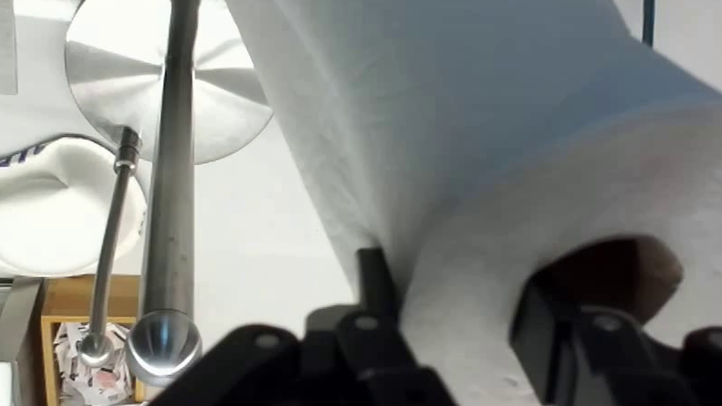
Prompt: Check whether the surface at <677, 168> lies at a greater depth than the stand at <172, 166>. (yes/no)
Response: no

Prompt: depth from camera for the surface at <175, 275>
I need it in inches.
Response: 12 in

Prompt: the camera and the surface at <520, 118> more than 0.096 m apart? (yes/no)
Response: yes

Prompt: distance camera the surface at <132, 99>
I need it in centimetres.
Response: 52 cm

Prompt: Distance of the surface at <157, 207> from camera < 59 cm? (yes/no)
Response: yes

